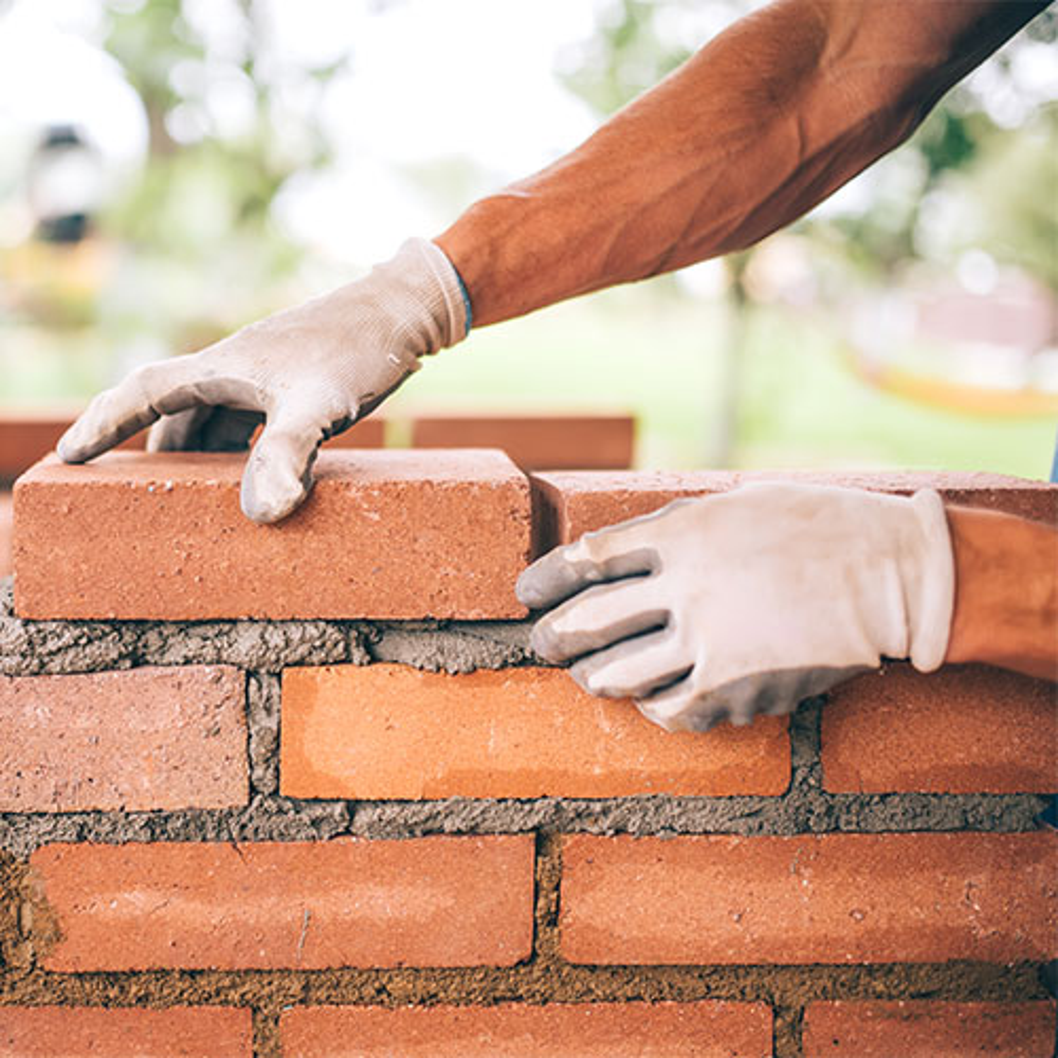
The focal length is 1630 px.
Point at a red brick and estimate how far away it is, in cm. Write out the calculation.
Location: (274, 566)
Edges: (15, 544), (527, 536)
Size in the image = √((527 - 15)² + (544 - 536)²) = 512 px
Actual size ≈ 23.1 cm
Distance from the camera = focal length × actual size / size in the image = 1630 × 23.1 / 512 = 73.5 cm
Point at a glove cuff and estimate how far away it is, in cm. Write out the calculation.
Location: (932, 585)
Edges: (929, 671), (934, 491)
Size in the image = √((934 - 929)² + (671 - 491)²) = 180 px
Actual size ≈ 7.8 cm
Distance from the camera = focal length × actual size / size in the image = 1630 × 7.8 / 180 = 70.6 cm
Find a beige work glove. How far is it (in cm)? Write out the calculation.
Location: (748, 597)
Edges: (536, 631), (951, 568)
Size in the image = √((951 - 536)² + (631 - 568)²) = 420 px
Actual size ≈ 18.1 cm
Distance from the camera = focal length × actual size / size in the image = 1630 × 18.1 / 420 = 70.2 cm
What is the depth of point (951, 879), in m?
0.790
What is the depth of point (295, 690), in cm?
76.0
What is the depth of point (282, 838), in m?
0.769
